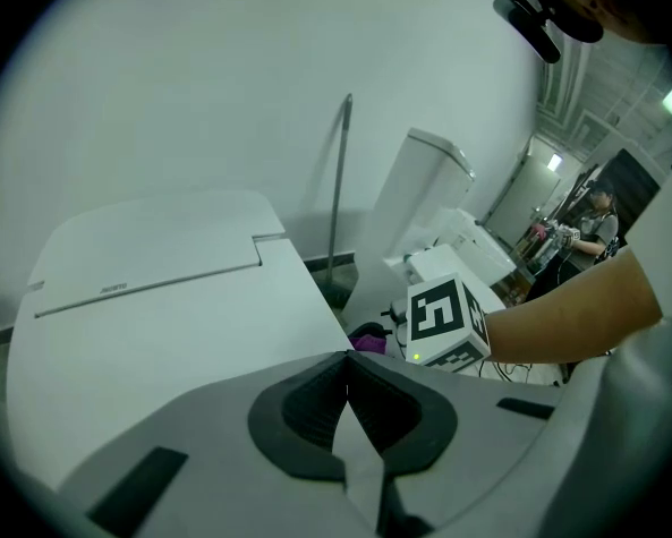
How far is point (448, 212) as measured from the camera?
1.697ft

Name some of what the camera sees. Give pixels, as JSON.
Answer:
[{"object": "lid", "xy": [155, 306]}, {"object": "cloth", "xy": [369, 342]}]

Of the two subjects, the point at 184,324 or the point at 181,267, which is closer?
the point at 184,324

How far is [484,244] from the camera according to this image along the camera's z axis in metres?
1.016

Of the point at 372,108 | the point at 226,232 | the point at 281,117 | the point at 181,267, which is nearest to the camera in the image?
the point at 181,267

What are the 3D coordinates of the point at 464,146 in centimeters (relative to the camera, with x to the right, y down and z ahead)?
(83.7, -80.6, 81.6)

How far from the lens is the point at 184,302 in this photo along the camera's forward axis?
13.1 centimetres

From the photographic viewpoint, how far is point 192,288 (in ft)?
0.472

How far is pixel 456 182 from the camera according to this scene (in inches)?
15.88

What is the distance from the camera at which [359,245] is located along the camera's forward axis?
562 millimetres

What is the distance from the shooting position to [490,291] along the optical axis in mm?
494

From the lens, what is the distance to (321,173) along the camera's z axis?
1.860 feet

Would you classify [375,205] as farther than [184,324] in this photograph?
Yes

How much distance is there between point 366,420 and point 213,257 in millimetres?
213

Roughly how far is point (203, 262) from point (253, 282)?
64mm

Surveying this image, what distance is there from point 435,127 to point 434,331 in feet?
3.193

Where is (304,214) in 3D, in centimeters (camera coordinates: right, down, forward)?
(-12.7, -21.6, 65.8)

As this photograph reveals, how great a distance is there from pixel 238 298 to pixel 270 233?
4.39 inches
